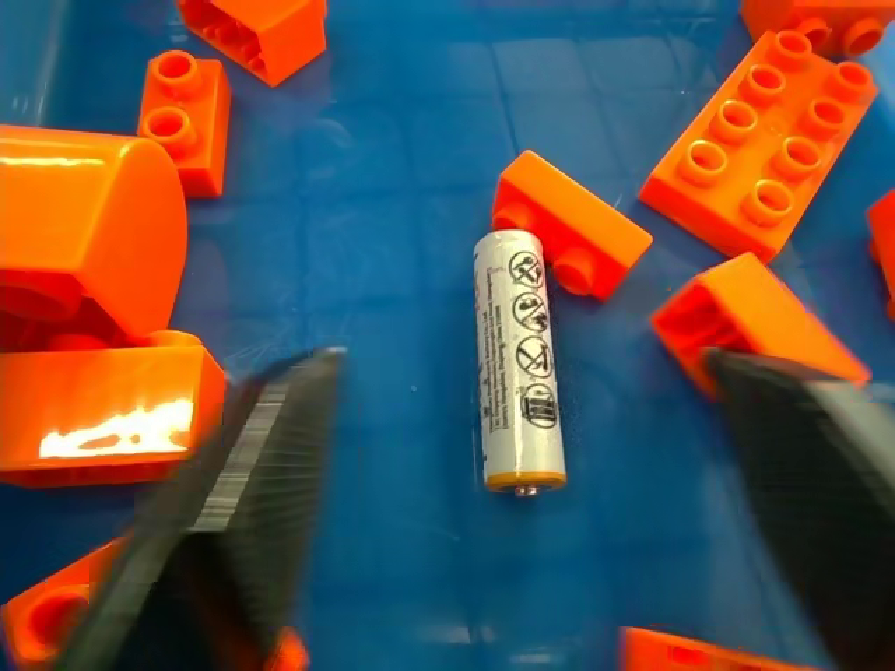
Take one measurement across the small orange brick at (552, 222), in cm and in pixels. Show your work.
Actual span: about 3.4 cm
Opposite edges: (498, 184), (626, 275)
Span in the image = sqrt((626 - 498)^2 + (275 - 184)^2) = 157 px
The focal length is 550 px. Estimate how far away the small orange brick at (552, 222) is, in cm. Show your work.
Distance = focal length * actual span / span in the image = 550 * 3.4 / 157 = 11.9 cm
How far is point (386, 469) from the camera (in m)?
0.108
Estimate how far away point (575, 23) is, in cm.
16.3
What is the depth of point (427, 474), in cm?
10.8
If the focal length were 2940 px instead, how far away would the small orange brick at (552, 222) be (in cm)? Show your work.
Distance = focal length * actual span / span in the image = 2940 * 3.4 / 157 = 63.7 cm
